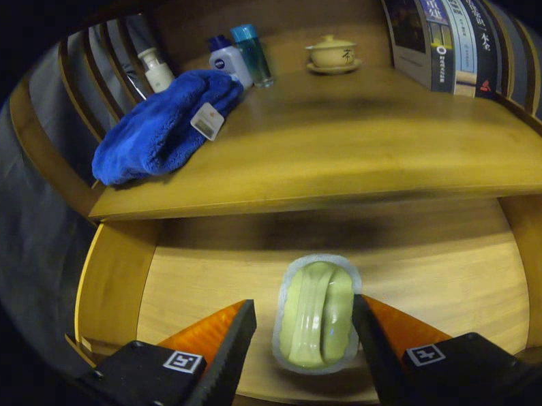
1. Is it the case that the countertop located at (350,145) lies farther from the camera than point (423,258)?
No.
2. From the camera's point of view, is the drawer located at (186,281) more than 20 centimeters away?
Yes.
